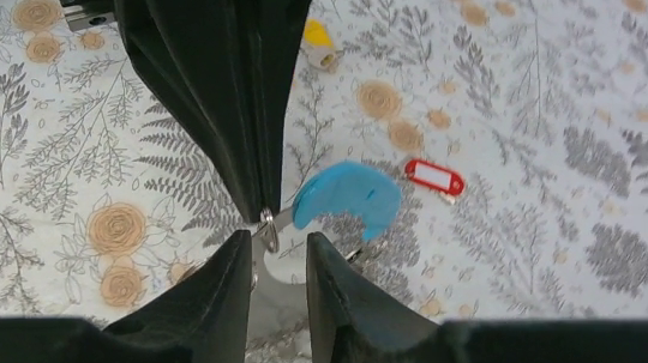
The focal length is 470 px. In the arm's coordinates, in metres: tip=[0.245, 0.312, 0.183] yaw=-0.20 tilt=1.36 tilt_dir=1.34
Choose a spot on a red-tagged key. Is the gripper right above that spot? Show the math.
Red-tagged key: pixel (424, 173)
Going straight down, the gripper lands at: (245, 340)
Error right in the picture ≈ 0.136 m
Error up in the picture ≈ 0.130 m
Picture right, in the arm's axes = (cos(yaw), sin(yaw)) = (cos(-0.20), sin(-0.20)) = (0.980, -0.199)
Picture up, in the arm's axes = (-sin(yaw), cos(yaw)) = (0.199, 0.980)
Move = error right · picture right + error up · picture up = 0.136 · (0.980, -0.199) + 0.130 · (0.199, 0.980) = (0.159, 0.100) m
Goal = tip + move = (0.245, 0.312) + (0.159, 0.100) = (0.404, 0.412) m
Distance to move = √(0.159² + 0.100²) = 0.188 m
Lined up (within 0.02 m)? 0.188 ≥ 0.02, so no
